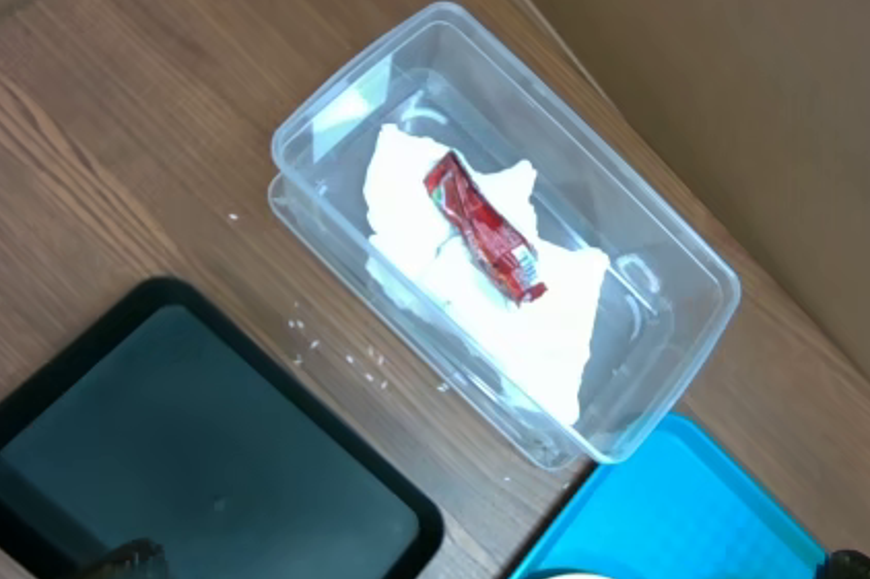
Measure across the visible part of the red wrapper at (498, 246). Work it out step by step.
Real size ≈ 13.4 cm
Edges: (433, 168), (539, 295)
Apparent size = √((539 - 433)² + (295 - 168)²) = 165 px
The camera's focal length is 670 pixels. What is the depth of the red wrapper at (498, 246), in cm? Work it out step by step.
Depth = focal length × real size / apparent size = 670 × 13.4 / 165 = 54.4 cm
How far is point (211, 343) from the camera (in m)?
0.480
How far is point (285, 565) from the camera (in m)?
0.465
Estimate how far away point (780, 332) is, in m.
0.647
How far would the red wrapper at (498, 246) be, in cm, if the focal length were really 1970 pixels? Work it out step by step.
Depth = focal length × real size / apparent size = 1970 × 13.4 / 165 = 160.0 cm
